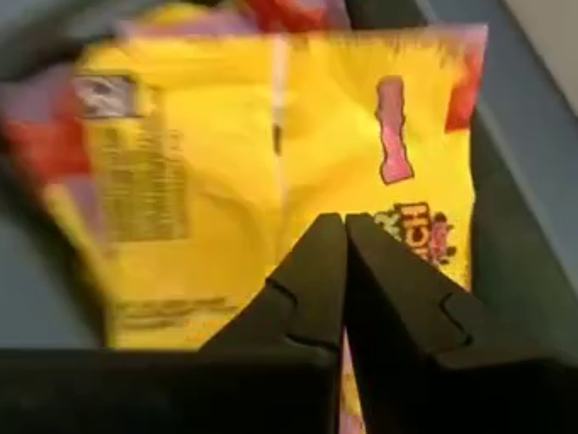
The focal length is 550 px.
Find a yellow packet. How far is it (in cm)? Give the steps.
Pixel: (177, 94)
Endpoints: (99, 196), (277, 188)
Size in the image = sqrt((277 - 99)^2 + (196 - 188)^2) = 178 px
Physical size: about 3.6 cm
Distance = focal length * physical size / size in the image = 550 * 3.6 / 178 = 11.1 cm
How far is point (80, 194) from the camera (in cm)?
11.5
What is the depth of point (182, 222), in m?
0.113
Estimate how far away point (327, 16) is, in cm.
13.4
